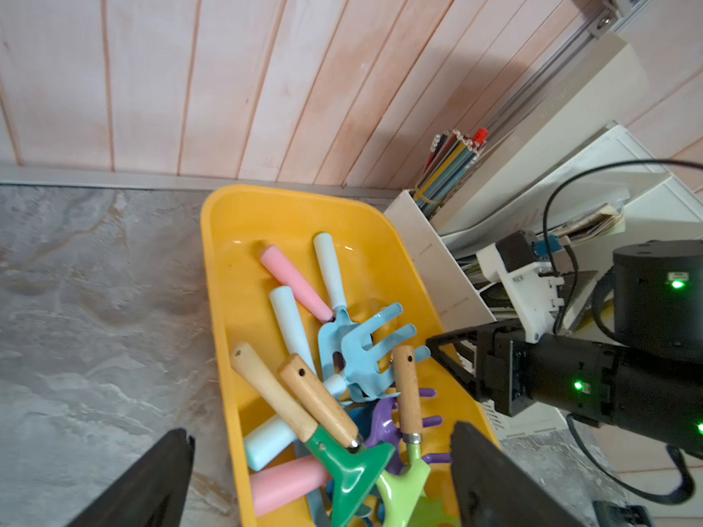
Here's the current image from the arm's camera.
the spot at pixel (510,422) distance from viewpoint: 382 millimeters
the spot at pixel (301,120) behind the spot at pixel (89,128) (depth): 118 millimeters
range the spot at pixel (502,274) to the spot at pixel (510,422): 213 millimeters
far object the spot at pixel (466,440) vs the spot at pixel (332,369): the spot at pixel (332,369)
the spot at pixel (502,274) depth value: 274 millimeters
